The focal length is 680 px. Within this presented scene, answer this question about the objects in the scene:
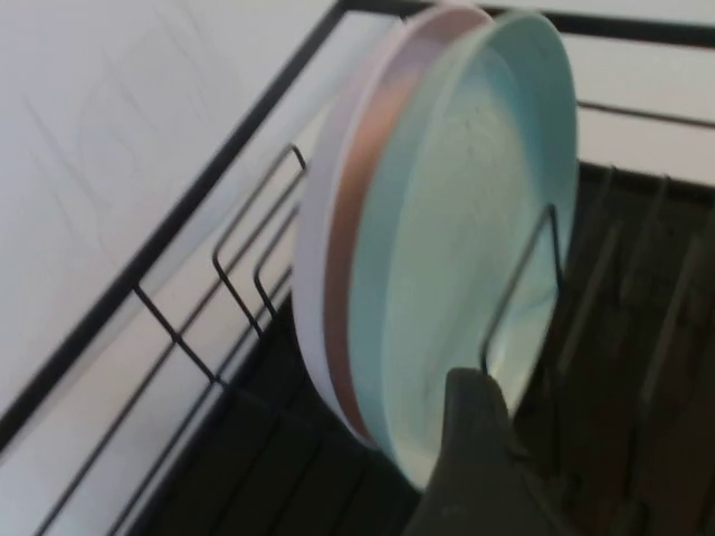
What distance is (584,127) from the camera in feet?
1.517

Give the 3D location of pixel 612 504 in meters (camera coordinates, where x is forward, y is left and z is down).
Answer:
(0.311, -0.115, 0.104)

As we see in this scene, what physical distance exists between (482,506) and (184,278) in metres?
0.451

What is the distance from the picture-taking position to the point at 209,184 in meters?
0.370

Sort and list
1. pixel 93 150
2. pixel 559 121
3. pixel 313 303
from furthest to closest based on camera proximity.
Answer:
pixel 93 150 > pixel 559 121 > pixel 313 303

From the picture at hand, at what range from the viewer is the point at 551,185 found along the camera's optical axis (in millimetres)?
329

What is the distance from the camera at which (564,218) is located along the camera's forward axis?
0.339 m

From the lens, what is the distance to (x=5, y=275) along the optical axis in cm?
40.6

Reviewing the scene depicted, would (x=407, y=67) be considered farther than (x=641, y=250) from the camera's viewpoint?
No

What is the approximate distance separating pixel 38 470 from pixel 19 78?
237 millimetres

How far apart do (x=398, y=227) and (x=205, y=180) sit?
20.5cm

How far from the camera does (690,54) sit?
18.29 inches

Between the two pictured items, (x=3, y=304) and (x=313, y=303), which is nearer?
(x=313, y=303)

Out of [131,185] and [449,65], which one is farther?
[131,185]

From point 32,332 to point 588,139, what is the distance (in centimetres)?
37.8

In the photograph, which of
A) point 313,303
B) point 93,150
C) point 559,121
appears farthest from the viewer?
point 93,150

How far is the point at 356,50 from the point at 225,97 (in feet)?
0.542

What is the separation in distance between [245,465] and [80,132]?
0.223 metres

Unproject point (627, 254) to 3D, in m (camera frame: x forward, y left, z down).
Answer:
(0.389, -0.152, -0.012)

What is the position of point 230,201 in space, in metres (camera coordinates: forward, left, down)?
(0.534, 0.102, -0.058)

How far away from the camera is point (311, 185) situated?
0.204m

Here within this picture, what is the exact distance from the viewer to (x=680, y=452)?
1.026ft

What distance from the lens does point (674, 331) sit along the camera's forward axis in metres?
0.349
